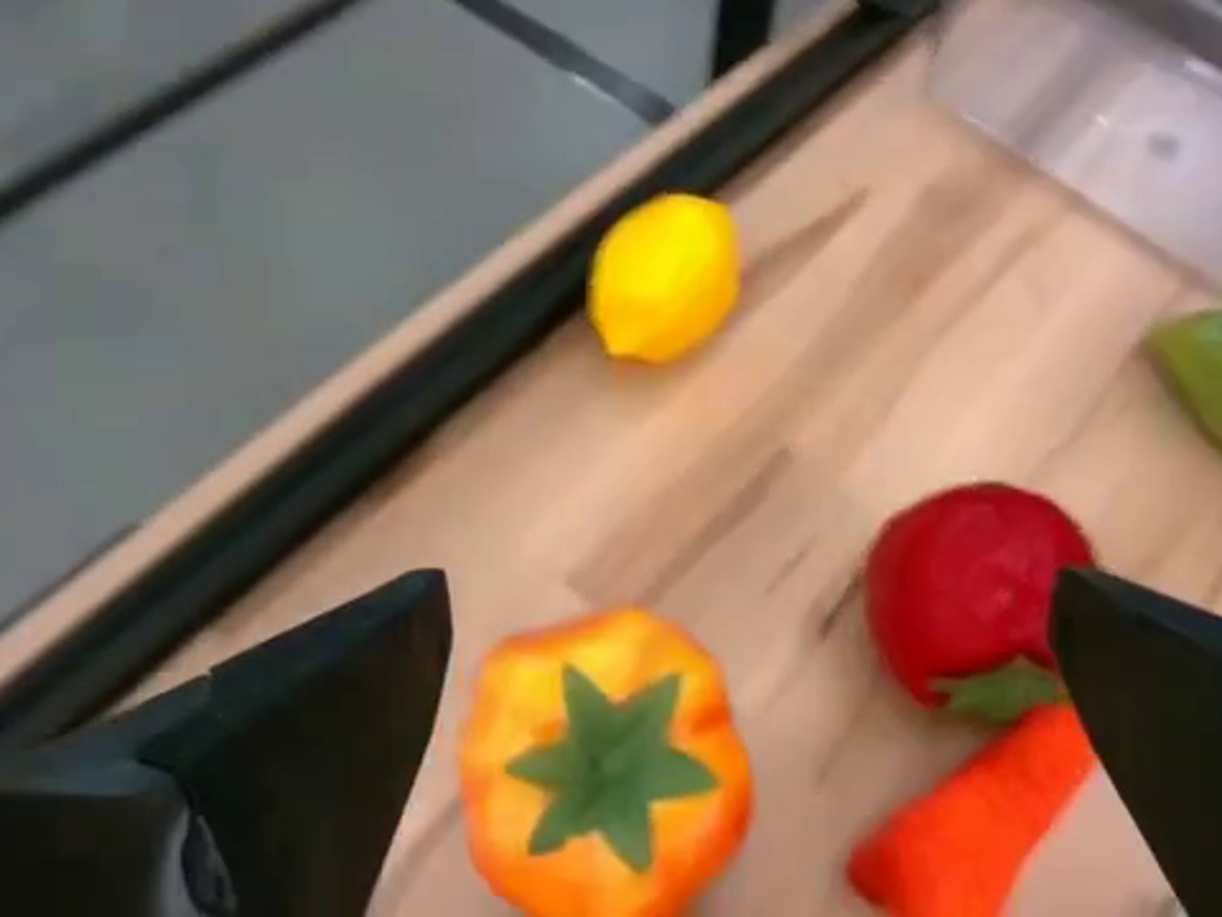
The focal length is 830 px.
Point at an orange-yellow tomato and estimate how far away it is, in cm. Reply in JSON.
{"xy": [612, 739], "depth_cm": 19.6}
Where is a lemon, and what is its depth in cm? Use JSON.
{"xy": [663, 281], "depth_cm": 28.6}
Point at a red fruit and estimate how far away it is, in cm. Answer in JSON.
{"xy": [976, 548], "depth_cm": 22.4}
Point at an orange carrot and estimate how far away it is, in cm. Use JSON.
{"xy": [935, 867], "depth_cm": 20.8}
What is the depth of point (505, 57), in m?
1.57
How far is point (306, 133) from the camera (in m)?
1.46
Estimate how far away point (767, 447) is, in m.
0.30
